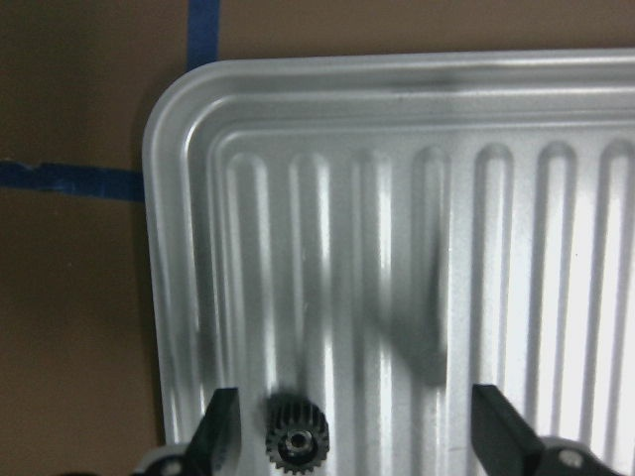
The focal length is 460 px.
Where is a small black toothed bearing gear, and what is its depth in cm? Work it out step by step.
Pixel: (296, 441)
Edge pixels: (266, 437), (328, 437)
Span in pixels = 328 - 266 = 62 px
Actual span: about 2.1 cm
Depth = focal length * actual span / span in pixels = 460 * 2.1 / 62 = 15.6 cm
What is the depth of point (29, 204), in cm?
15.6
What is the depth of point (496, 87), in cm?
14.8
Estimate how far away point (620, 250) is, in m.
0.156
